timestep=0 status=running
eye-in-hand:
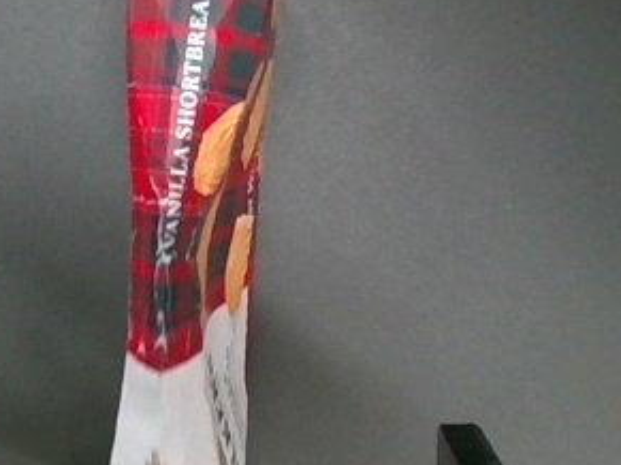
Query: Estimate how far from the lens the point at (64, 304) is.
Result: 32.1cm
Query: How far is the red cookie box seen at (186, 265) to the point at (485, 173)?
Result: 16.1cm
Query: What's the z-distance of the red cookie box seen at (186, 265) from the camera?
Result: 21.3cm
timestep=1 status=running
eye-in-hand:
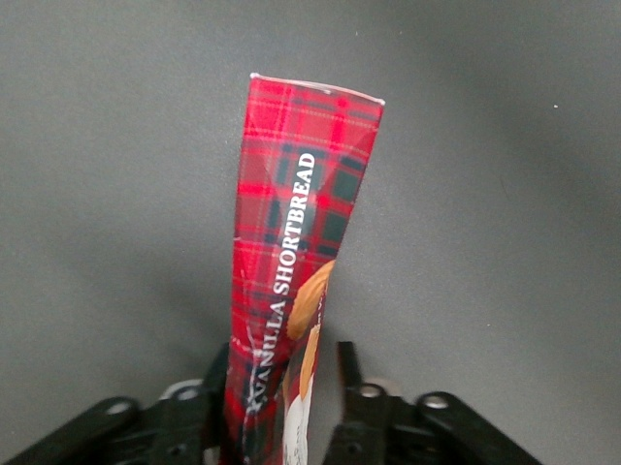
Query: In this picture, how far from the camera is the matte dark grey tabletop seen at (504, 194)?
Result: 22.7cm
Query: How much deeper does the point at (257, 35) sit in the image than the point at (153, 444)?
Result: 12.5cm
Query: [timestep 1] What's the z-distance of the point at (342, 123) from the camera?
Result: 9.2cm
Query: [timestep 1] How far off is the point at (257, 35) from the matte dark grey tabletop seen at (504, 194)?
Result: 17.2cm
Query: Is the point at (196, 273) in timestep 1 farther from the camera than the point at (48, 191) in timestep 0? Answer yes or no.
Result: No
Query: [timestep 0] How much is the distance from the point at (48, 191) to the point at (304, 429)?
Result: 14.0cm
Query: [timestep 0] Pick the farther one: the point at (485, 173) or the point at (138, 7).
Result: The point at (485, 173)
